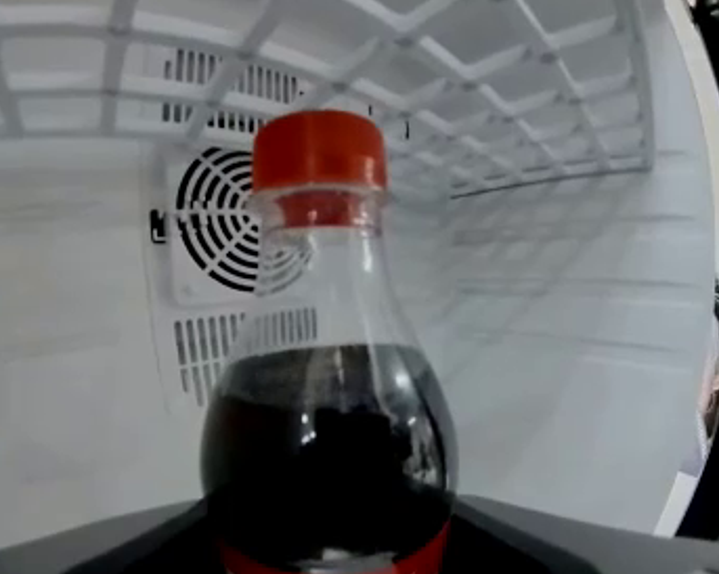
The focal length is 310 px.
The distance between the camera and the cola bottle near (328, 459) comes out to 69 mm.
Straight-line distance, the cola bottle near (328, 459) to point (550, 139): 192 mm.
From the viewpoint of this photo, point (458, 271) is 269 mm away.
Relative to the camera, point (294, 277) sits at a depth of 88 mm.
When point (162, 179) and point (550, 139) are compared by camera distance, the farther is point (550, 139).
